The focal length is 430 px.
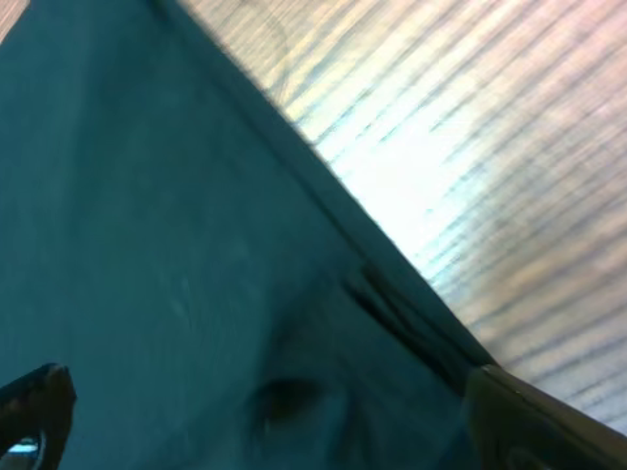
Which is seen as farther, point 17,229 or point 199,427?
point 17,229

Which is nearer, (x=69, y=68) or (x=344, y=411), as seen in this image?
(x=344, y=411)

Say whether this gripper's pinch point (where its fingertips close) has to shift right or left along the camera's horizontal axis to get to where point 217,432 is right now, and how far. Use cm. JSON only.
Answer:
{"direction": "left", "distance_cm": 3.3}

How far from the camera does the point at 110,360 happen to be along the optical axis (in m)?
0.205

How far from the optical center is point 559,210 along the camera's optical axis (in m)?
0.152

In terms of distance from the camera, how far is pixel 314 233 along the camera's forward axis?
17.6cm

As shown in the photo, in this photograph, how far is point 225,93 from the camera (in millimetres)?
188

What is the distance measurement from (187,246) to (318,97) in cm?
8.8

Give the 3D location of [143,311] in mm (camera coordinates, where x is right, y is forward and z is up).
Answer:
(-83, 199, -37)

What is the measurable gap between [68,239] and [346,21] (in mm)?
174

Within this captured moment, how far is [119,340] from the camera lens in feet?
0.667

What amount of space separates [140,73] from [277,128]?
8.1cm

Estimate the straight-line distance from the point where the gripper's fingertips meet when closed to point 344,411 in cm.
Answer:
8.8

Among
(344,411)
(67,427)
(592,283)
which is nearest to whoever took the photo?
(67,427)

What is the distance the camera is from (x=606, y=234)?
0.486 ft

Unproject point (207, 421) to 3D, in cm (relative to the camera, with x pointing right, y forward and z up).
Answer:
(-4.9, 18.9, -8.5)

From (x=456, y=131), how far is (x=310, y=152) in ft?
0.184

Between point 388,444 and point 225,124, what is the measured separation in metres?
0.149

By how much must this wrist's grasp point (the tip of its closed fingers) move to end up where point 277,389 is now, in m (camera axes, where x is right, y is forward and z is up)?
(-0.005, 0.085, -0.031)

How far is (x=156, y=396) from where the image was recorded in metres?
0.196

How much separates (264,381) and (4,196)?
7.36 inches

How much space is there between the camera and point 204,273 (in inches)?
7.47

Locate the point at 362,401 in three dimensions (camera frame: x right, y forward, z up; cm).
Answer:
(1.9, 16.9, -6.5)

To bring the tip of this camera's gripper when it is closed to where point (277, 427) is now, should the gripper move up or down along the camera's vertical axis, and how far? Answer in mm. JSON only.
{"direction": "down", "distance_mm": 47}

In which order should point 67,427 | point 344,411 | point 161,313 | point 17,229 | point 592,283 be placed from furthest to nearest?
1. point 17,229
2. point 161,313
3. point 344,411
4. point 592,283
5. point 67,427

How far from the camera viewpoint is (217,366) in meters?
0.188

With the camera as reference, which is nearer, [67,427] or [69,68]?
[67,427]
